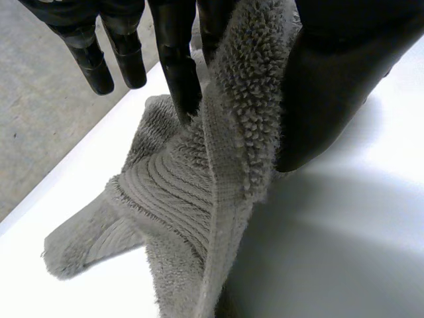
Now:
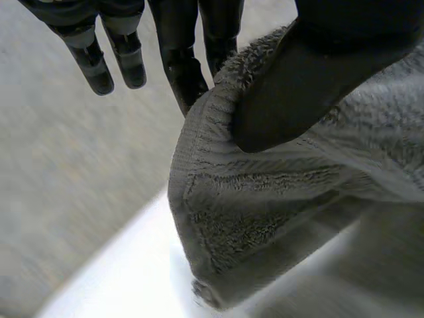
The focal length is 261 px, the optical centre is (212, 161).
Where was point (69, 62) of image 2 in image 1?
out of view
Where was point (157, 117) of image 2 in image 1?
[38, 93]
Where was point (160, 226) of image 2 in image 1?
[43, 198]
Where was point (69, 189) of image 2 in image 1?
out of view
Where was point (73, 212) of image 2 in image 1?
out of view
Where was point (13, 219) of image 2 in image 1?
out of view
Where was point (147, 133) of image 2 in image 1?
[28, 110]
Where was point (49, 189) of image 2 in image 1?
out of view
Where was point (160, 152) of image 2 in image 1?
[47, 128]
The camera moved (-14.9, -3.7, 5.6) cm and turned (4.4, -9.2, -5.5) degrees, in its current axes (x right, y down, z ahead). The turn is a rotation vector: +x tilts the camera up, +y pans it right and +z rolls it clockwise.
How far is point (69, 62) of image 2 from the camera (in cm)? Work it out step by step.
In image 1: out of view, so can't triangulate
Depth by eye ≈ 47.9 cm
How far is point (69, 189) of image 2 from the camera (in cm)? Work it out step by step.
In image 1: out of view, so can't triangulate
Depth by eye ≈ 50.1 cm
